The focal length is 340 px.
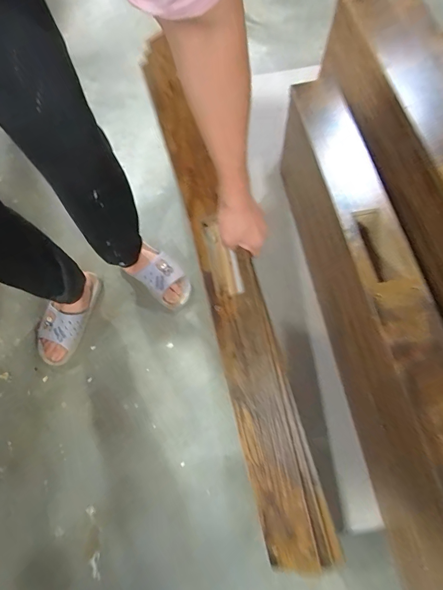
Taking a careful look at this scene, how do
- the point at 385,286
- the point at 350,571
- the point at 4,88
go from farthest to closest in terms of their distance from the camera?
the point at 350,571 > the point at 385,286 > the point at 4,88

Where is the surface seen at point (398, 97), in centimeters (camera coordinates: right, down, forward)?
(29.7, -33.1, 57.3)

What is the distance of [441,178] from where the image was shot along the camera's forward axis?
1.699 ft

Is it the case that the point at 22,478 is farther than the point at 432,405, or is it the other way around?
the point at 22,478

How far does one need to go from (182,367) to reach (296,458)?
1.249 ft

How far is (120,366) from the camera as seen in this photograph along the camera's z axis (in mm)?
856

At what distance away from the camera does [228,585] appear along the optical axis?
27.11 inches

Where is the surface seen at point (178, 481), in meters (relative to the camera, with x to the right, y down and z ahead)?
(-0.095, 0.417, 0.764)

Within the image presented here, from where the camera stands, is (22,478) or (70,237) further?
(70,237)

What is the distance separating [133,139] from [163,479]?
3.261ft

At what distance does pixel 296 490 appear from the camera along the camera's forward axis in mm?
546

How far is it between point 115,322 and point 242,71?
695 millimetres

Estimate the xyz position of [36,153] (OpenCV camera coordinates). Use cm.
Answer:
(-27.0, -20.6, 49.9)

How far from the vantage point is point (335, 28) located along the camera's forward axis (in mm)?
718

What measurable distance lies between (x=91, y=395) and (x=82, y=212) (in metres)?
0.45

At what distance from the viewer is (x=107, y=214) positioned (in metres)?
0.64

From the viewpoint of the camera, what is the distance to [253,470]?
56.6 centimetres

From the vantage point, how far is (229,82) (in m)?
0.35

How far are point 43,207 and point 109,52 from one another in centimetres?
71.7

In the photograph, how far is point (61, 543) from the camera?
73.1 centimetres

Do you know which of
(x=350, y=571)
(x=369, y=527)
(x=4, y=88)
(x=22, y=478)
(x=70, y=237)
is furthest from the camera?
(x=70, y=237)

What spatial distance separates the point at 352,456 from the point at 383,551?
0.22 metres

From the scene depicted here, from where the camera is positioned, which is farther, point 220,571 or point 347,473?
point 220,571
